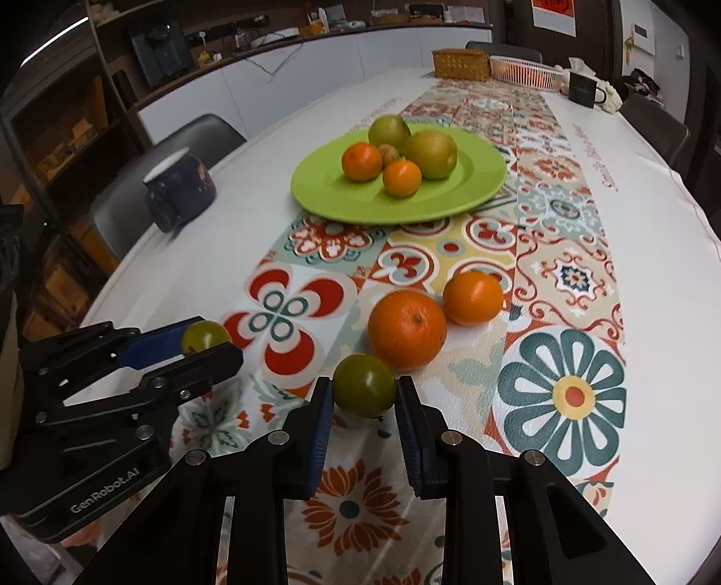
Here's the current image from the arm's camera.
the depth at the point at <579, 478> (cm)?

8.8 cm

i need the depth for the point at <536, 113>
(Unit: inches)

15.4 in

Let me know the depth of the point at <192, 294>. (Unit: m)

0.228 m

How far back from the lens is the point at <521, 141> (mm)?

304 mm

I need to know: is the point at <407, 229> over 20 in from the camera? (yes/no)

No

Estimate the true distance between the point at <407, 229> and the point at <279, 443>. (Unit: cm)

18.7 cm

